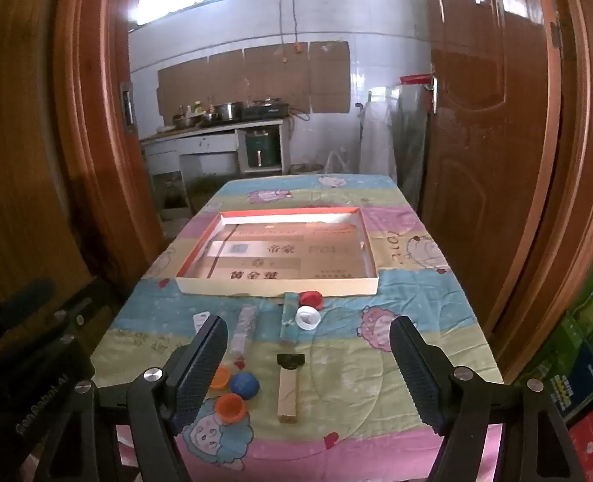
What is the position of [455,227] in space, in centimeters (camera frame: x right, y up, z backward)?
(60.1, 5.3, -89.1)

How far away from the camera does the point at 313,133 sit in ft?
7.179

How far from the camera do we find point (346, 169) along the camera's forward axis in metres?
1.589

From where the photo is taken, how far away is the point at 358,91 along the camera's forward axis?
1988mm

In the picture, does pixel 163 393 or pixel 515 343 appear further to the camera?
pixel 515 343

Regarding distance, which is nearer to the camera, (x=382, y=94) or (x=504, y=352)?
(x=504, y=352)

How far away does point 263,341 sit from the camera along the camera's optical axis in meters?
0.309

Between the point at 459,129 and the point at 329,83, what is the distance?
1546 mm

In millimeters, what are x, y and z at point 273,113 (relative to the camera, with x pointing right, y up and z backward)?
(-163, 876, -1700)

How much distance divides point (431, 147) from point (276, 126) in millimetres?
1136

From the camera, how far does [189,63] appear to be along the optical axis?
76.40 inches

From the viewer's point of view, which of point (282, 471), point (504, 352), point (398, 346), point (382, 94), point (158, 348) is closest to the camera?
point (398, 346)

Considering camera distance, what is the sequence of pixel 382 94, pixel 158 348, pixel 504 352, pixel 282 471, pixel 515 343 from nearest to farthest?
pixel 282 471 < pixel 158 348 < pixel 515 343 < pixel 504 352 < pixel 382 94

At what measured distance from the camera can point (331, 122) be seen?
6.988 feet

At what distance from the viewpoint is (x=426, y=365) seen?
0.075m

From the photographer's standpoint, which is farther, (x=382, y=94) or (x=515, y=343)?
(x=382, y=94)

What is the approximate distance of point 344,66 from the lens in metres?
1.891

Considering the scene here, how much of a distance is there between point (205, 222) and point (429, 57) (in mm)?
2369

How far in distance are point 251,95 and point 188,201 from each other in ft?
3.484

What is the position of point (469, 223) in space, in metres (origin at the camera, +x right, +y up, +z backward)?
(0.575, 0.062, -0.760)

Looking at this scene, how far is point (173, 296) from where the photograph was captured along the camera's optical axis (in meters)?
0.387

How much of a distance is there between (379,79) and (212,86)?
4.815ft

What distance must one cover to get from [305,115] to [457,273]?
1811mm
